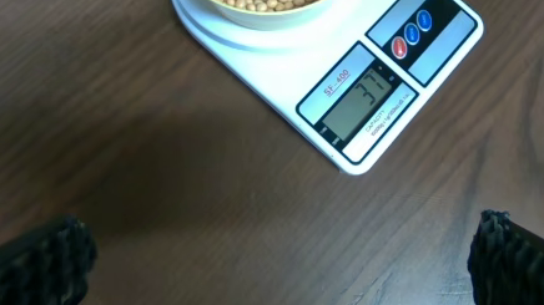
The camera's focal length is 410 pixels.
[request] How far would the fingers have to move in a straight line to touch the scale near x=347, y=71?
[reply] 189 mm
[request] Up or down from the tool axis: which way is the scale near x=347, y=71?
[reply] down
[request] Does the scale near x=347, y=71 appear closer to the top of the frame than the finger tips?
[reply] yes
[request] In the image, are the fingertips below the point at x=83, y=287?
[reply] no
